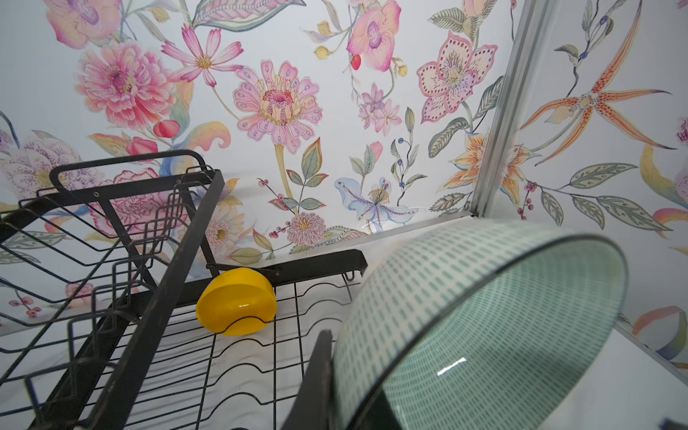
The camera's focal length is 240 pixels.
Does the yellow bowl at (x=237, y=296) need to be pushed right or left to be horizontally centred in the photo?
Right

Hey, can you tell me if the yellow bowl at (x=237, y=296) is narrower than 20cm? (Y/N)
Y

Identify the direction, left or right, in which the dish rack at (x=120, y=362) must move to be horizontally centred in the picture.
Right

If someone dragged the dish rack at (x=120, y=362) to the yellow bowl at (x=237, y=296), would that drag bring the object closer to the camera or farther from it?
Farther

